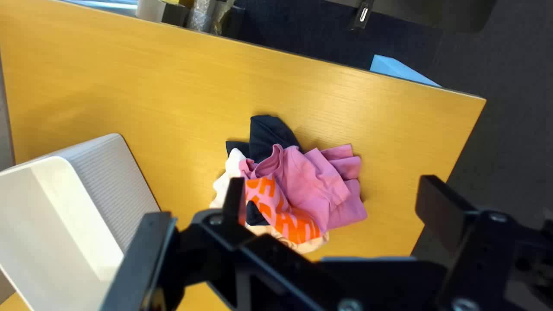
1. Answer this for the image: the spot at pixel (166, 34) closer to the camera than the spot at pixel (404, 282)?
no
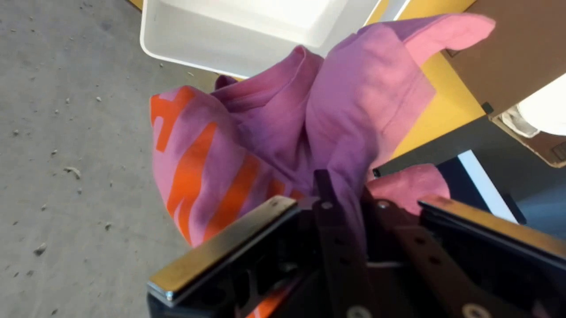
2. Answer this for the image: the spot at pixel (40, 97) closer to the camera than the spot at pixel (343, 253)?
no
